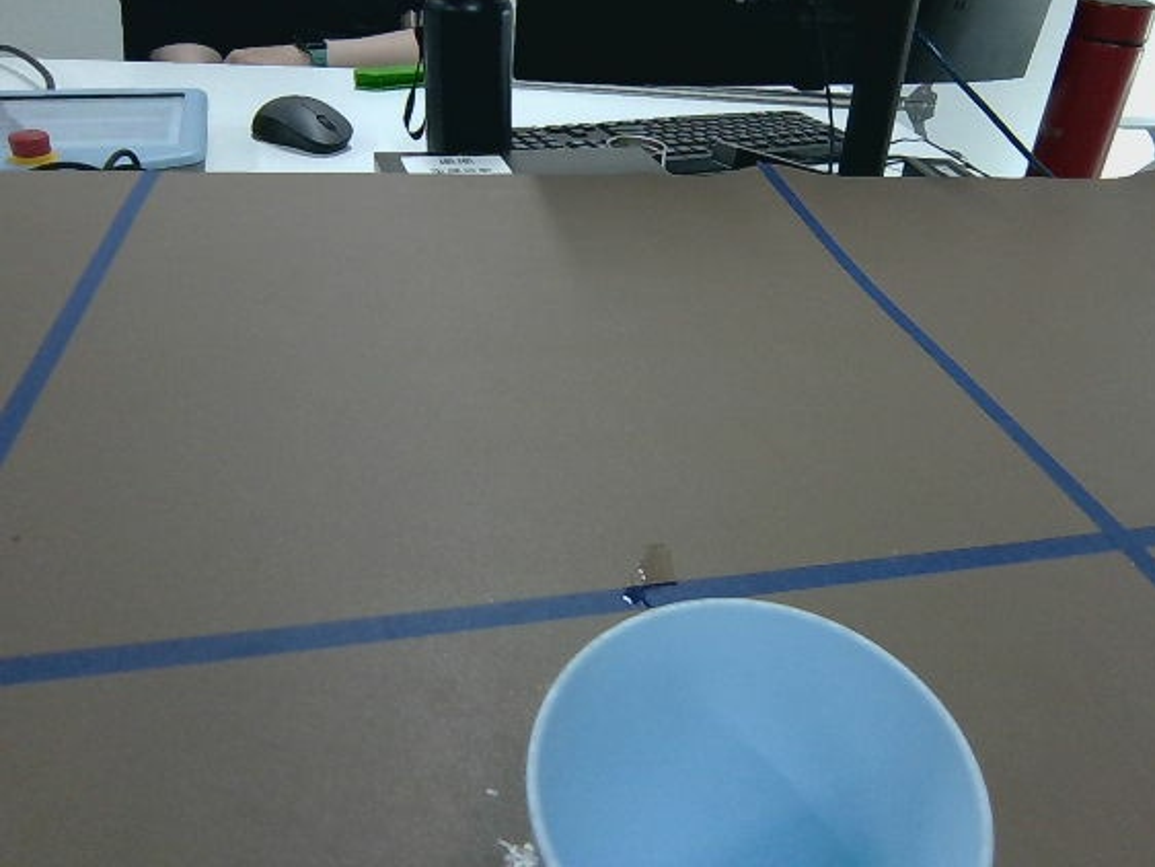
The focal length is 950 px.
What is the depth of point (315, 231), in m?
0.522
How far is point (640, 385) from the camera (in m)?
0.414
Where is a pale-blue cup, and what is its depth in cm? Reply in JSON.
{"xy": [720, 732], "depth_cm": 19.6}
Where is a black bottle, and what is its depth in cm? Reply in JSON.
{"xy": [467, 9], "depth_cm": 71.9}
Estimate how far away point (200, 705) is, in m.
0.253
